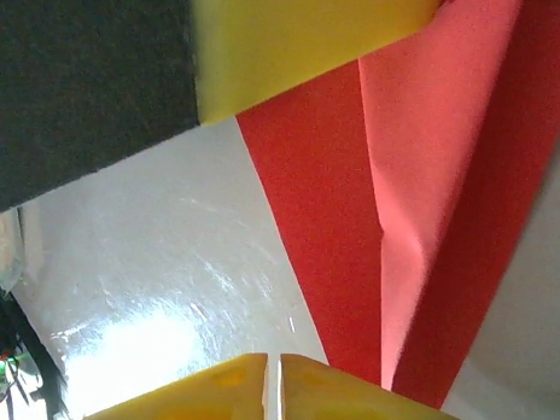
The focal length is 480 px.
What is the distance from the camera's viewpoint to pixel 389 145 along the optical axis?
0.09 metres

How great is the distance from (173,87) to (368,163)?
0.05m

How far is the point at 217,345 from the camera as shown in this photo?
157 mm

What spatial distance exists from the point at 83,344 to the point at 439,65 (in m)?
0.25

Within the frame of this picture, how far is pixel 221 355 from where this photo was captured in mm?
157

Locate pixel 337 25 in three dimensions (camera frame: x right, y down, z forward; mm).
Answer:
(7, -23, 60)

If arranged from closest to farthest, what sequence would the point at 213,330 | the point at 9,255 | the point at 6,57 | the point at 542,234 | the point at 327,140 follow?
the point at 6,57
the point at 542,234
the point at 327,140
the point at 213,330
the point at 9,255

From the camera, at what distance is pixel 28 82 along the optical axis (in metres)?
0.05

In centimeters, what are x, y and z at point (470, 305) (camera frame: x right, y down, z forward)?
(3.4, 1.7, 8.7)

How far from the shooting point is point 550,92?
6.8 centimetres

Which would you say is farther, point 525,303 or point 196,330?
point 196,330

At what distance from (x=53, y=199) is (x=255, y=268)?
0.15 m

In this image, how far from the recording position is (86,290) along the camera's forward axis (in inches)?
9.40

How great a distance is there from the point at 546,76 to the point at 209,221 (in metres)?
0.10

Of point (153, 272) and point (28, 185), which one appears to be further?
point (153, 272)

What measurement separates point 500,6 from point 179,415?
77 mm

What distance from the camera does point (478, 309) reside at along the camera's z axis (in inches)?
3.37

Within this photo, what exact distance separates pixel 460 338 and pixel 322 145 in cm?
4.7

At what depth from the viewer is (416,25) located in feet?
0.24

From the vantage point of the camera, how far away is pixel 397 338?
100 millimetres

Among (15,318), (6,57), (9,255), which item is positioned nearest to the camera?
(6,57)

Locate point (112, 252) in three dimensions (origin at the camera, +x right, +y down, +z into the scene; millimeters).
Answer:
(-72, 18, 201)

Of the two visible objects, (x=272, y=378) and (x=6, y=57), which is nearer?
(x=6, y=57)
